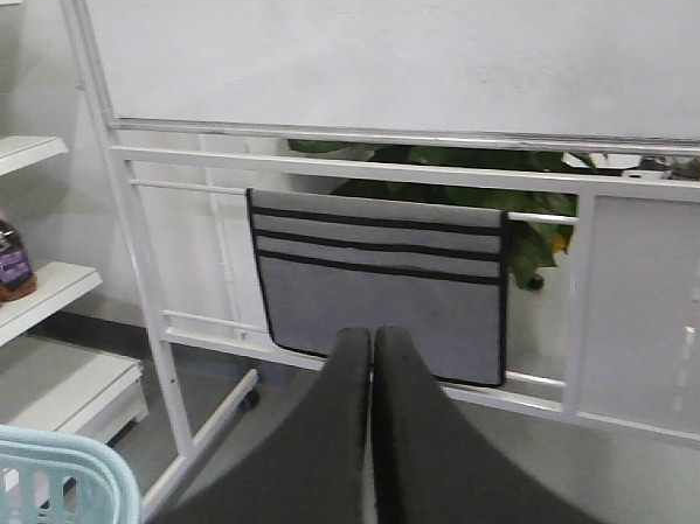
Query: Estimate the distance between the fingertips and the basket.
a. 0.56 metres b. 0.98 metres c. 0.18 metres d. 0.32 metres
Result: d. 0.32 metres
